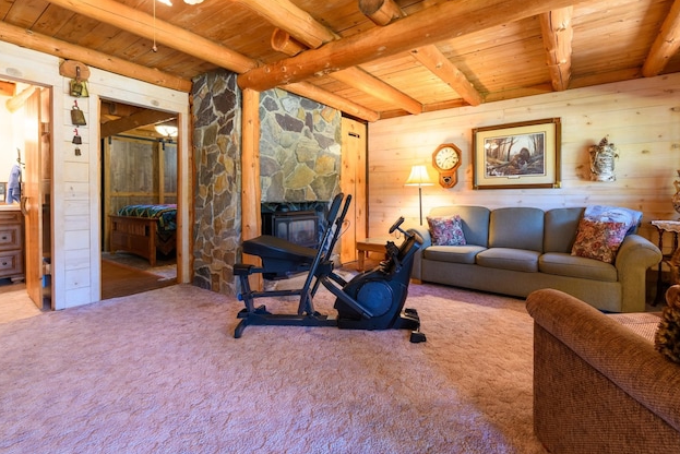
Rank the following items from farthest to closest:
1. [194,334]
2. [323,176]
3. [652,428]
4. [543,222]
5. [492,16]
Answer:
[323,176], [543,222], [194,334], [492,16], [652,428]

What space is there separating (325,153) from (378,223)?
1.48m

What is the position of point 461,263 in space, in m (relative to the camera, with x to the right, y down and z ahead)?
(1.31, 0.40, 3.78)

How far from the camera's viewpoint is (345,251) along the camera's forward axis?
539cm

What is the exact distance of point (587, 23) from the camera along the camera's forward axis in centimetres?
272

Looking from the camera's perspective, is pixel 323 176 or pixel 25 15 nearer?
pixel 25 15

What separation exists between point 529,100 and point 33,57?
16.6ft

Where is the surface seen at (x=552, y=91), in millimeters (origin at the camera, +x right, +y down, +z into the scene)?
(2472, -1579, 4060)

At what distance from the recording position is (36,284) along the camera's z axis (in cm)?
330

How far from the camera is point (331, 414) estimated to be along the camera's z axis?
164 centimetres

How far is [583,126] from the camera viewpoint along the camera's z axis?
391 centimetres

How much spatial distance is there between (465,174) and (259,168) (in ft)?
9.06

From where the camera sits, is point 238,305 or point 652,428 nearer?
point 652,428

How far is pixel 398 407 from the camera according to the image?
1.69 meters

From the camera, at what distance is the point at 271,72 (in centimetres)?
325

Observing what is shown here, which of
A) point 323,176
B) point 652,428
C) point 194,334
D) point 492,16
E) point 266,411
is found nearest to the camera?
point 652,428

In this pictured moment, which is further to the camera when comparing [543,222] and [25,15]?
[543,222]

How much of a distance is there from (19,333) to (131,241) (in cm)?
342

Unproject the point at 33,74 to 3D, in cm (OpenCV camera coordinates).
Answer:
(-260, -129, 296)

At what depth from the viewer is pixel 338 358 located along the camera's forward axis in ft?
7.24

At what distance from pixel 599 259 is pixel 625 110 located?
176 cm

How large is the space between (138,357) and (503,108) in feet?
15.2

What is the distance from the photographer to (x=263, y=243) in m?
2.63
